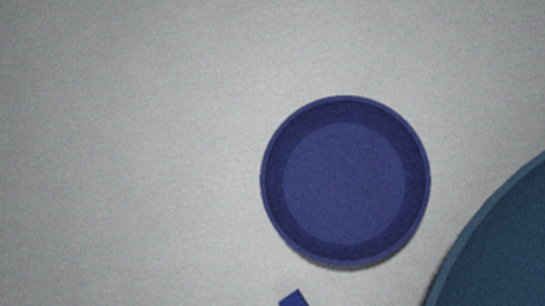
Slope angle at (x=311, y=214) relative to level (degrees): 0
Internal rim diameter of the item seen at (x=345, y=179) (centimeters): 7
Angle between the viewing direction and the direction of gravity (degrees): 8
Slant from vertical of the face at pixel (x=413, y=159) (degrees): 20
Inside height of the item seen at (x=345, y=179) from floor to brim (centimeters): 2
